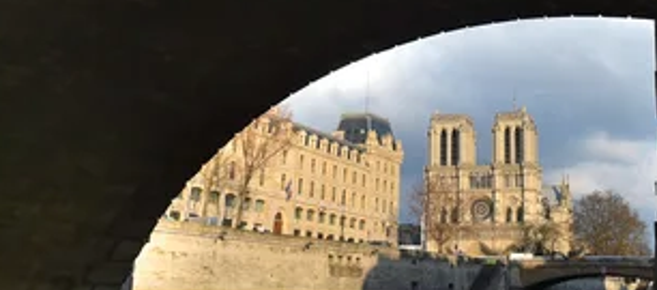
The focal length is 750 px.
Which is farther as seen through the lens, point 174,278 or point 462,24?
point 174,278

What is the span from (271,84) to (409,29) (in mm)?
2232

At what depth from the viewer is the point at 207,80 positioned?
9.59m

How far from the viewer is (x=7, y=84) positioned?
29.3ft

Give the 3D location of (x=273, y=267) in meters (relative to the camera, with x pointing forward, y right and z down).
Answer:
(50.88, -3.57, 8.20)

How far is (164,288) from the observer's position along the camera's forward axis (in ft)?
142

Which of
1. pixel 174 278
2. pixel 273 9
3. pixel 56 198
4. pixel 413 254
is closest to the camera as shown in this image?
pixel 273 9

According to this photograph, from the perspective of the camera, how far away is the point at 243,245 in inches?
1912

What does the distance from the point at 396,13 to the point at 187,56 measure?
2.55m

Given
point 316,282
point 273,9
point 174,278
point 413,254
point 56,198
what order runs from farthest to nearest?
point 413,254 → point 316,282 → point 174,278 → point 56,198 → point 273,9

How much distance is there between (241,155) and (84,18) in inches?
2531

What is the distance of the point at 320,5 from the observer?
26.2 feet

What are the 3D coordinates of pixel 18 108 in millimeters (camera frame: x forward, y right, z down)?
(9289, -3598, -424)

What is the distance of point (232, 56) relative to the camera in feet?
30.0

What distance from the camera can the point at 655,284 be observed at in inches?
592

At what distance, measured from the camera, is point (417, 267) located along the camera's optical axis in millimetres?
64934

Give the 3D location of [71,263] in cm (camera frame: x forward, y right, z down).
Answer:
(1132, -366, 171)

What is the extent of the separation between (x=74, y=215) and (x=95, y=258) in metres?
0.92

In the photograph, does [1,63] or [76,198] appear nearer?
[1,63]

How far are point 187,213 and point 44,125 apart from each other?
60802mm

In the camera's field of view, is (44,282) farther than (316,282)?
No

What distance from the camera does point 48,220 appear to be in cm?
1075

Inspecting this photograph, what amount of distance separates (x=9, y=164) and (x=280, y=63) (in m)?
3.65
